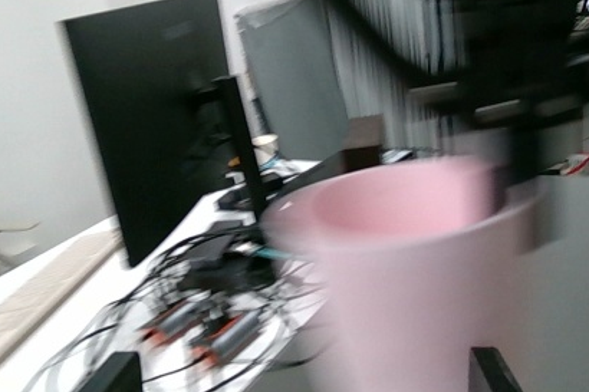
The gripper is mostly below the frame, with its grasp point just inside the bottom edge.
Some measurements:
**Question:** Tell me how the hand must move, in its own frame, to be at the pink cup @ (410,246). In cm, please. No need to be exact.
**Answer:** Right by 3 cm, up by 4 cm, forward by 1 cm

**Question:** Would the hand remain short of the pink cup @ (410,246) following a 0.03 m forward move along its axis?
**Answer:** No

